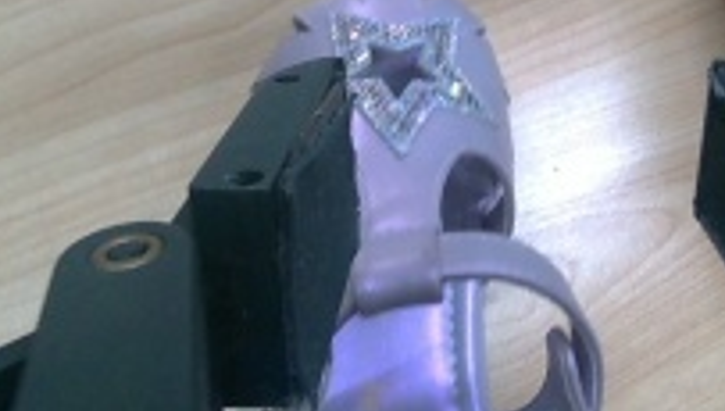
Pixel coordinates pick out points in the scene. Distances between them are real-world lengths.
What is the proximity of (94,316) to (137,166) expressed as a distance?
0.510 feet

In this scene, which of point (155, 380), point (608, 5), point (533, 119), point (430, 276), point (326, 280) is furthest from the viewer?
point (608, 5)

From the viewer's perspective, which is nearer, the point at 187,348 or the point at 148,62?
the point at 187,348

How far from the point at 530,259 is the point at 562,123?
0.346ft

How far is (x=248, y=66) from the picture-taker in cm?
23.4

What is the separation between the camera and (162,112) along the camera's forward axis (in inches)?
8.94

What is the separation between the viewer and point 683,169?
22.8 cm

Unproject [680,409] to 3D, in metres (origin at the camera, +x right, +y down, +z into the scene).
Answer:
(0.084, 0.054, 0.199)

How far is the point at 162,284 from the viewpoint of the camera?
74 millimetres

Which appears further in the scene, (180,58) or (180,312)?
(180,58)

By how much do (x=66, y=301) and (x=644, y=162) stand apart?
7.61 inches

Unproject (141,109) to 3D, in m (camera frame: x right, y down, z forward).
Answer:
(-0.061, -0.028, 0.227)

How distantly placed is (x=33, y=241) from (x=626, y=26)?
0.189 meters

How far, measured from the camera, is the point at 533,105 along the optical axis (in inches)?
9.24

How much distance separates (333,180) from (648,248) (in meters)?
0.148

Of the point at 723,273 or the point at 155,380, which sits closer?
the point at 155,380

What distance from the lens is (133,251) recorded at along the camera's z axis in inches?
3.17

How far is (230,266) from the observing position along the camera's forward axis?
8.2 centimetres

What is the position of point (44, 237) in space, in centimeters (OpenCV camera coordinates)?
(-7.9, 0.7, 21.1)

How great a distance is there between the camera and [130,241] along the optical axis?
8.1 cm

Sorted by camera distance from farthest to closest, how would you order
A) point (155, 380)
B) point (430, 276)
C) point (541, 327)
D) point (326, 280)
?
point (541, 327)
point (430, 276)
point (326, 280)
point (155, 380)

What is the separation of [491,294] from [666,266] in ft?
0.174

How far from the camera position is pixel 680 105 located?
238 millimetres
